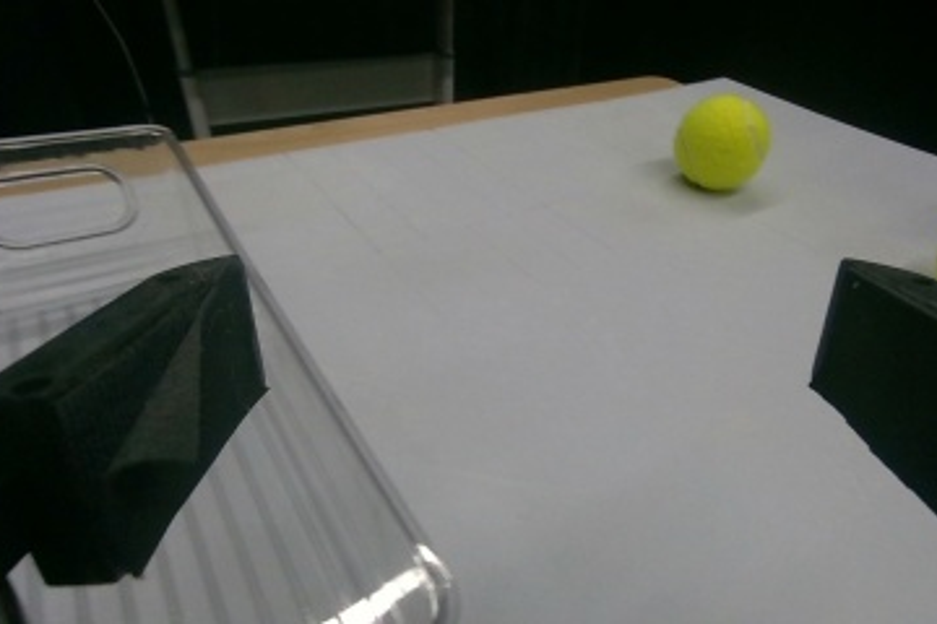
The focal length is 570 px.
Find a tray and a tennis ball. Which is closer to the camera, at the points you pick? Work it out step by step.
Tray: at (295, 544), depth ≈ 17.5 cm
Tennis ball: at (722, 136), depth ≈ 38.0 cm
Compare the depths: 17.5 < 38.0
Answer: tray
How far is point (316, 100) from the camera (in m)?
1.58
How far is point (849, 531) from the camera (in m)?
0.20
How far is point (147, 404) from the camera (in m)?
0.06
